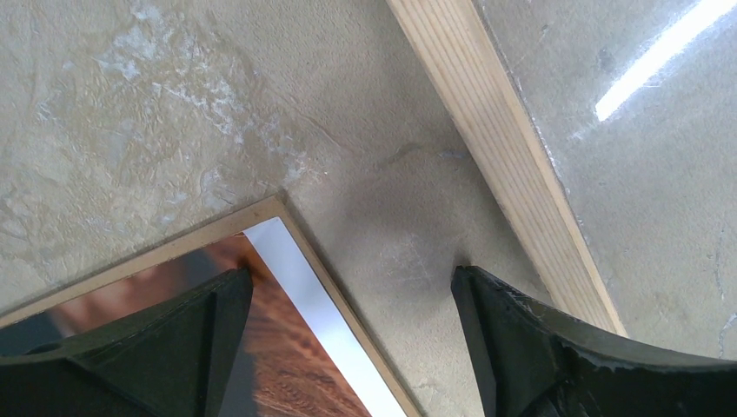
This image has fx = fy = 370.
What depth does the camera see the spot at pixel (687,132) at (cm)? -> 12.1
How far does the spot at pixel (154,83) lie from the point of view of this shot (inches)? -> 4.9
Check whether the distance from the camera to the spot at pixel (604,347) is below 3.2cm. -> Nope.
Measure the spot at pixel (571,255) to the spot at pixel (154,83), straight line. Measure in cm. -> 15.9
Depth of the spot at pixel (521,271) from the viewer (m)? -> 0.149
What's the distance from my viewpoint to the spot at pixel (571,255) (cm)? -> 13.8
